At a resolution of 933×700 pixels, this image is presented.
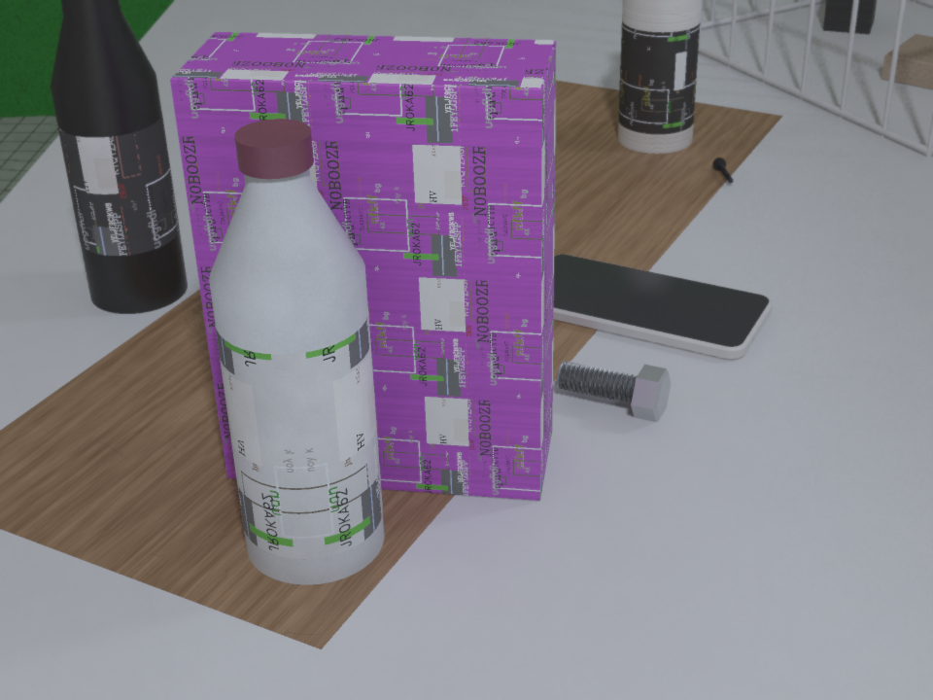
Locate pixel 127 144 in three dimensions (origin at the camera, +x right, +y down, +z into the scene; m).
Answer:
(-0.193, -0.117, 0.777)

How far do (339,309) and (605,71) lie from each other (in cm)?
68.4

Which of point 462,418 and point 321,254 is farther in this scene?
point 462,418

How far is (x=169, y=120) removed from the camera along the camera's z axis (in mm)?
1103

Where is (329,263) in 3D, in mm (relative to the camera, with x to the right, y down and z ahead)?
(-55, -34, 546)

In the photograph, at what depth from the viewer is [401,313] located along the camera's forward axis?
0.62 metres

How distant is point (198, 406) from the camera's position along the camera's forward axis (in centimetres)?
74.1

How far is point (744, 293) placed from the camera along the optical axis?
0.82m

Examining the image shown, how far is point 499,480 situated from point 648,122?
0.44 meters

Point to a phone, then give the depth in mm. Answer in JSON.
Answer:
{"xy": [657, 307], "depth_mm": 804}

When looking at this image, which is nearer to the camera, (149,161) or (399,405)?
(399,405)

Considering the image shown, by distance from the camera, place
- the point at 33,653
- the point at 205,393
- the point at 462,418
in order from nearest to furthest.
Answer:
the point at 33,653
the point at 462,418
the point at 205,393

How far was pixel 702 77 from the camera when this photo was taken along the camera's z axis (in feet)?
3.79

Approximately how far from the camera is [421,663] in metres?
0.57

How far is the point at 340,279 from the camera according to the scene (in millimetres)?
550

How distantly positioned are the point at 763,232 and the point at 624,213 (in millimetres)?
95

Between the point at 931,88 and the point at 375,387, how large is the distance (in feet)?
2.23

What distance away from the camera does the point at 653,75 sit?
0.99 meters
